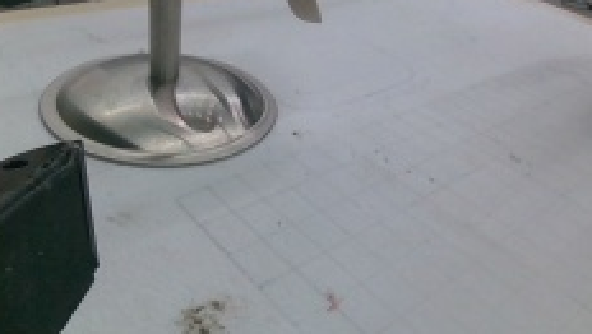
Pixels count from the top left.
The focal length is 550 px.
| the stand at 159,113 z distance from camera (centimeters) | 34 |
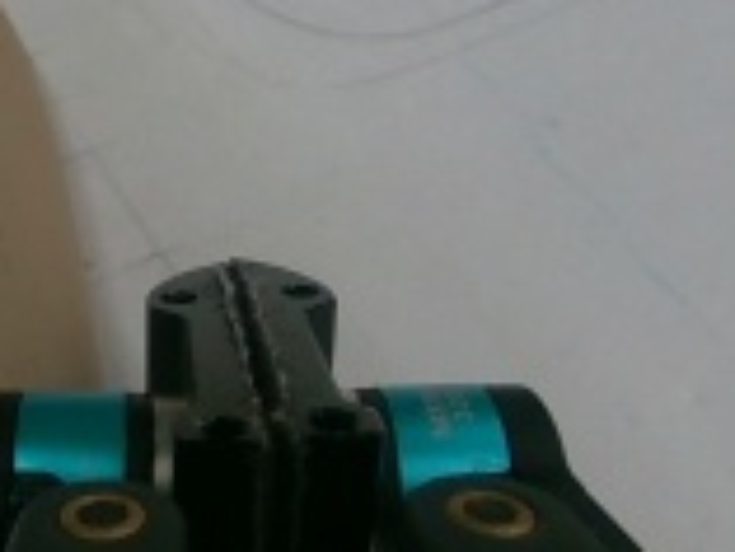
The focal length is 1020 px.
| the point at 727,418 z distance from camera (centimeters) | 14 |
